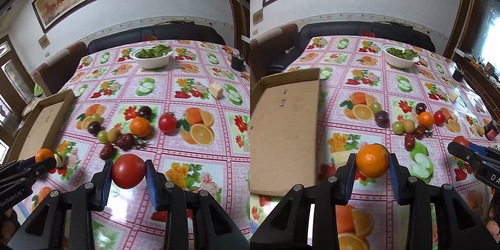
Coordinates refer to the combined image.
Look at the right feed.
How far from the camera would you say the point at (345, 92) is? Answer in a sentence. From the lens, the point at (345, 92) is about 27.8 centimeters away.
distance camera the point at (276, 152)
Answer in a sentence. Relative to the camera, the point at (276, 152) sits at a depth of 14.9 centimeters.
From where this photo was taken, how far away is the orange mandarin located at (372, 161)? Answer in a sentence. The depth of the orange mandarin located at (372, 161) is 10.1 centimeters.
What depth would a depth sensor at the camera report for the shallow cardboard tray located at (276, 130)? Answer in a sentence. The camera sees the shallow cardboard tray located at (276, 130) at a depth of 17.2 centimeters.
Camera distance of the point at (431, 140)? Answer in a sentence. Looking through the camera, the point at (431, 140) is about 23.1 centimeters away.
